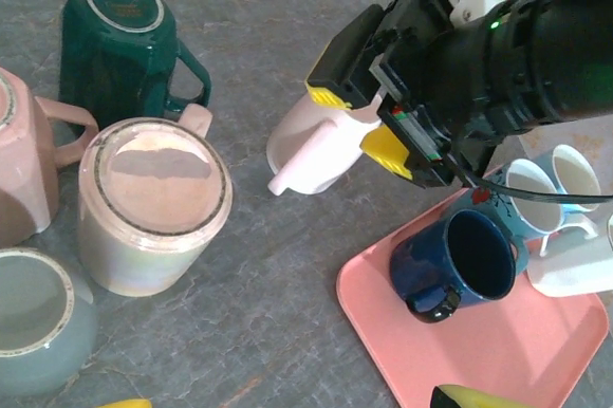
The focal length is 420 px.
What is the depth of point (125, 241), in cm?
21.7
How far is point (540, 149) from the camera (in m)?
0.70
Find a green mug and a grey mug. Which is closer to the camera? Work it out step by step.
Green mug: pixel (127, 58), depth: about 26.6 cm
Grey mug: pixel (16, 318), depth: about 19.3 cm
Depths: 19.3 < 26.6
Answer: grey mug
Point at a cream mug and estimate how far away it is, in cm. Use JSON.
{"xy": [154, 206], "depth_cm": 22.5}
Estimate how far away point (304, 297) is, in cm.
38.3
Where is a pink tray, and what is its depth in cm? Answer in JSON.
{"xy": [502, 360], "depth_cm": 46.7}
